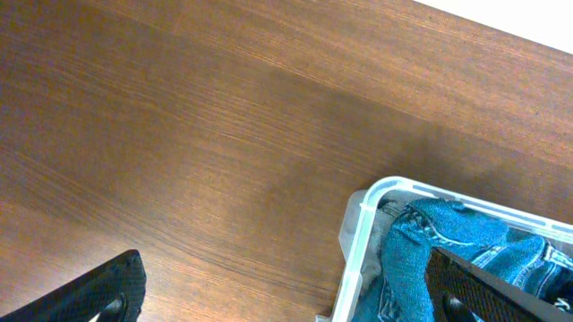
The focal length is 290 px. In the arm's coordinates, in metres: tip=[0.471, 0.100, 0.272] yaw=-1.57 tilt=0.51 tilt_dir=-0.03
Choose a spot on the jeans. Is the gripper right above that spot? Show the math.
Jeans: at (436, 223)
Going straight down, the gripper lands at: (282, 198)
Error right in the image ~ 0.129 m
Error up in the image ~ -0.009 m
Image right, in the arm's axes = (cos(yaw), sin(yaw)) = (cos(-1.57), sin(-1.57)) = (0.001, -1.000)
Image up, in the arm's axes = (-sin(yaw), cos(yaw)) = (1.000, 0.001)
Move = error right * image right + error up * image up = 0.129 * (0.001, -1.000) + (-0.009) * (1.000, 0.001) = (-0.009, -0.129) m
Target = tip + move = (0.471, 0.100) + (-0.009, -0.129) = (0.462, -0.029) m
Distance to move = sqrt((-0.009)**2 + (-0.129)**2) = 0.129 m
Lined up (within 0.02 m)? 0.129 >= 0.02, so no
